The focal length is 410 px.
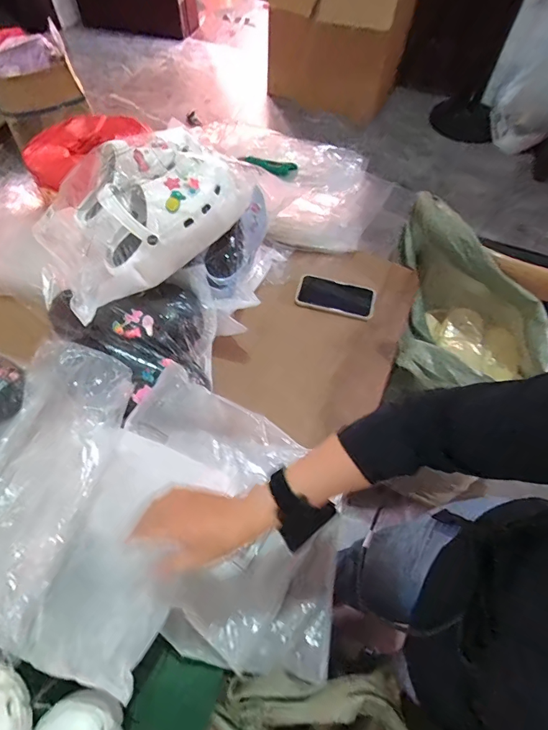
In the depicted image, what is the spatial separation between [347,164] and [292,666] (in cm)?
100.6

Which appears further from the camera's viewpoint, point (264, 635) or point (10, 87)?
point (10, 87)

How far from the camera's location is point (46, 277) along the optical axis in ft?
2.461

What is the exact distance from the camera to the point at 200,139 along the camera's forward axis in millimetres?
1046

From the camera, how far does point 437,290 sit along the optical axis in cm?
98.6

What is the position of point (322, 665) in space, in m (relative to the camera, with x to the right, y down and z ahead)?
(0.068, 0.424, 0.578)

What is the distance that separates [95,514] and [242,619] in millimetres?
251

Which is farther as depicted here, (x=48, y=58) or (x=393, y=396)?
(x=48, y=58)

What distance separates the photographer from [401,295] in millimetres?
894

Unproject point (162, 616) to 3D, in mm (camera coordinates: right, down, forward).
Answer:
(-132, 297, 482)

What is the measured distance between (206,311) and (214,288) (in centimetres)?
4.1

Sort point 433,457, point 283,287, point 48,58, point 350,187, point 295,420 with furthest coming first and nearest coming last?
point 48,58
point 350,187
point 283,287
point 295,420
point 433,457

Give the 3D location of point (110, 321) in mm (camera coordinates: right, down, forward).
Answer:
(-269, -71, 672)

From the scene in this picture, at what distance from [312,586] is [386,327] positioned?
507 mm

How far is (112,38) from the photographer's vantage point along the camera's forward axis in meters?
2.231

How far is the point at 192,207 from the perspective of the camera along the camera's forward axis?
61.8 cm

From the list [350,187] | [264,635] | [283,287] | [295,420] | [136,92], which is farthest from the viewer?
[136,92]

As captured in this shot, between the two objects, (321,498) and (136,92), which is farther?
(136,92)

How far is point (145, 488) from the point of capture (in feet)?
1.981

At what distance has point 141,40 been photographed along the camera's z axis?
220.0 cm

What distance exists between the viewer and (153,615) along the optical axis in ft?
1.550

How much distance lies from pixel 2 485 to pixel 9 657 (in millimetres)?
212

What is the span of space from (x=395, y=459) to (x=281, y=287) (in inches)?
20.67
